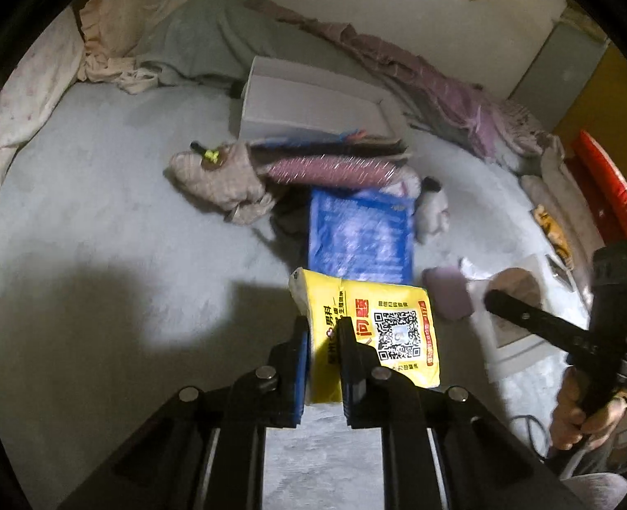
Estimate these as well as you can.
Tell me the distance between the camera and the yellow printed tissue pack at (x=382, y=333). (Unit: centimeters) 12.8
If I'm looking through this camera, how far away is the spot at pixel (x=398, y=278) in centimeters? 20.5
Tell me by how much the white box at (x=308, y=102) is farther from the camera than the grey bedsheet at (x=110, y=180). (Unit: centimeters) 17.3
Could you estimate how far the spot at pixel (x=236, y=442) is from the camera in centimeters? 5.0
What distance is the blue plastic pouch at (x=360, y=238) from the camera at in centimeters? 19.9
